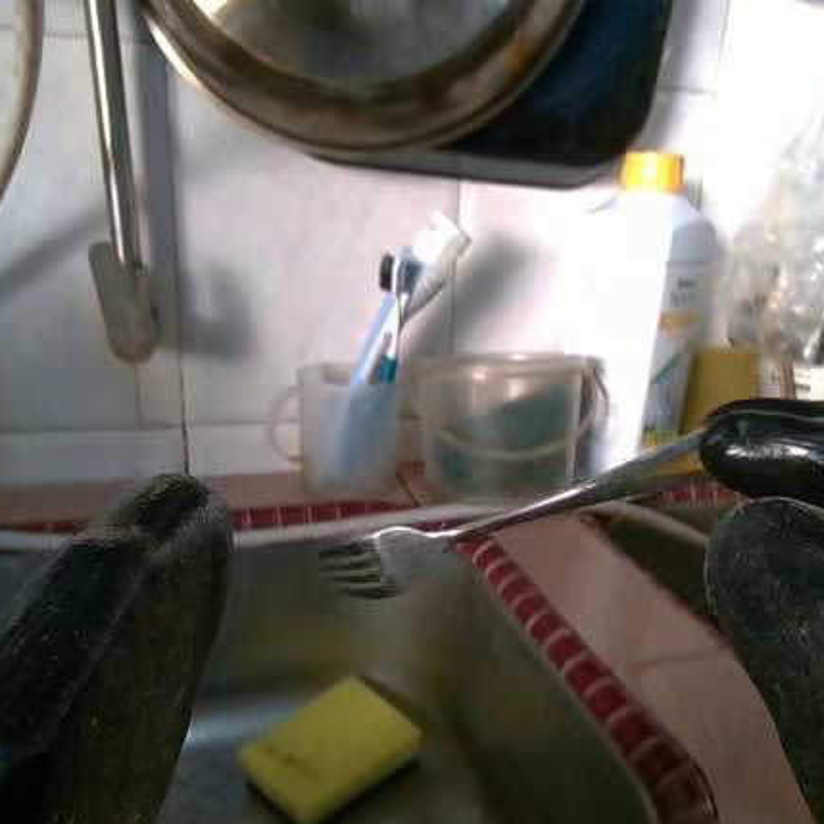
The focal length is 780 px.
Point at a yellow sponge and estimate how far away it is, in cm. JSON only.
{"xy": [348, 738], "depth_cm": 48.6}
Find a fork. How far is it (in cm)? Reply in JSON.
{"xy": [348, 561], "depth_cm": 49.6}
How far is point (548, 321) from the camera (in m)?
0.579
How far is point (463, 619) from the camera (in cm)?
46.7
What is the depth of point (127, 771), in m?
0.071
